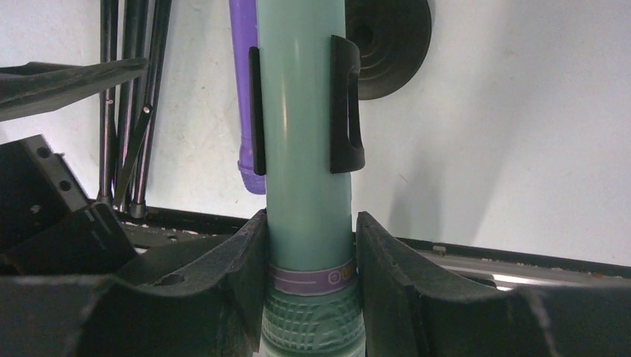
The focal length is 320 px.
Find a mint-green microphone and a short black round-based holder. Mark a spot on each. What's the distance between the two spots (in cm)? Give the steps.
Mint-green microphone: pixel (307, 55), depth ≈ 10.6 cm
Short black round-based holder: pixel (388, 24), depth ≈ 26.5 cm
Gap in the image plane ≈ 10.7 cm
Depth gap = 26.5 - 10.6 = 15.9 cm
Distance = sqrt(gap in the image plane^2 + depth gap^2) = sqrt(10.7^2 + 15.9^2) = 19.2 cm
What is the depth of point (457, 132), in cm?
30.8
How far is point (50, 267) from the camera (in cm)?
15.8
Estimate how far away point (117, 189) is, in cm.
39.1
